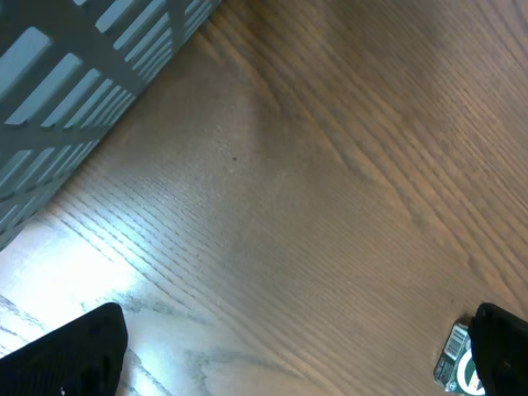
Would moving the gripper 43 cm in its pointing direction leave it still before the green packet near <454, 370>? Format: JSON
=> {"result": false}
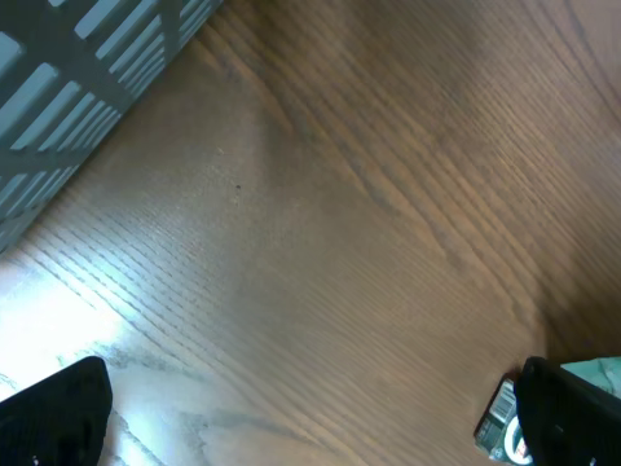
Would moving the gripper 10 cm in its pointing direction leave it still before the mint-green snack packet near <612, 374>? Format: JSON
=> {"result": true}
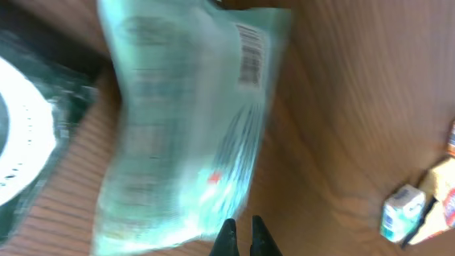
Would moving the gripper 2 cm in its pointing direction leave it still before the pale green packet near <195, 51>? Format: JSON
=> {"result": true}
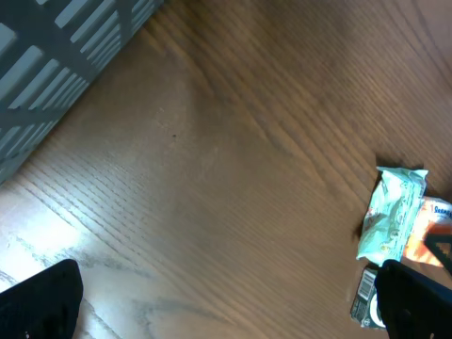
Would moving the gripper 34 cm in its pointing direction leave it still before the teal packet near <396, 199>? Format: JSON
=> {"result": false}
